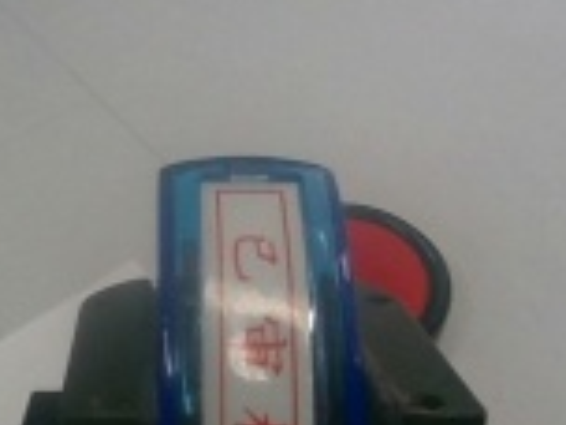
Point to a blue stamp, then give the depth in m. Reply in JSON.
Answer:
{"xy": [251, 389], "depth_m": 0.086}

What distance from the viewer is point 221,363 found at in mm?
87

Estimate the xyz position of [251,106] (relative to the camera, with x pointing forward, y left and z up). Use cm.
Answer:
(34.6, 1.5, 4.3)

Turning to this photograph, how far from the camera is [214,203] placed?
97 millimetres

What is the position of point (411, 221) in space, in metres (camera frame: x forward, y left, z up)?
(0.300, -0.044, -0.004)

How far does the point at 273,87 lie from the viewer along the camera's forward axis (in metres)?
0.354

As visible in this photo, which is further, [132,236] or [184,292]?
[132,236]

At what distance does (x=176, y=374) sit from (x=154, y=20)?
0.325 meters

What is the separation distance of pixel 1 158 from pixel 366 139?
149mm

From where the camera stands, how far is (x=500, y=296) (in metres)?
0.276

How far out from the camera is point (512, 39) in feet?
1.215

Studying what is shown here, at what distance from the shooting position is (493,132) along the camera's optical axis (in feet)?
1.086

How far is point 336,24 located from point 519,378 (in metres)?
0.191

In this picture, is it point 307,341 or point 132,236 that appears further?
point 132,236

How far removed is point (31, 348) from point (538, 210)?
183 mm

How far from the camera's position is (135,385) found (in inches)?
3.08

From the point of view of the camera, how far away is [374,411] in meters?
0.081

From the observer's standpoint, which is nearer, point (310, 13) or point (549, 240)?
point (549, 240)
